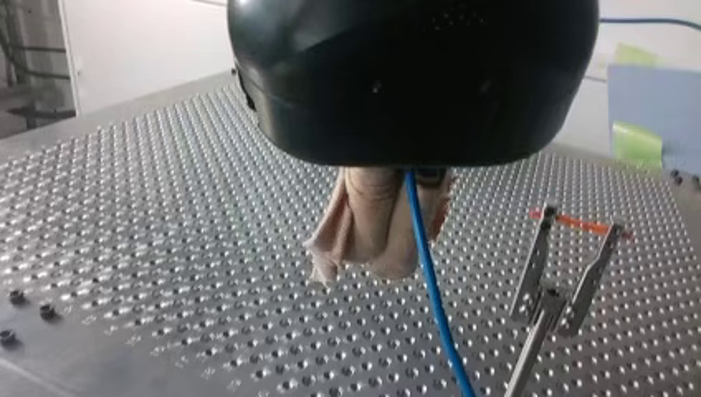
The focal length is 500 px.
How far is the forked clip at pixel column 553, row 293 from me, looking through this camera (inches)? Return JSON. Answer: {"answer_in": 9.5}
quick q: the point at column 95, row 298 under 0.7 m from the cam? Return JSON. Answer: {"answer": true}
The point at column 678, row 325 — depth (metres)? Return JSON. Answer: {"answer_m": 0.434}
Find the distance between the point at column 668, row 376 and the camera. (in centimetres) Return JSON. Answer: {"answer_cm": 37.7}
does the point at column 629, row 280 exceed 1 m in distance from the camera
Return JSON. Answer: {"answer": false}
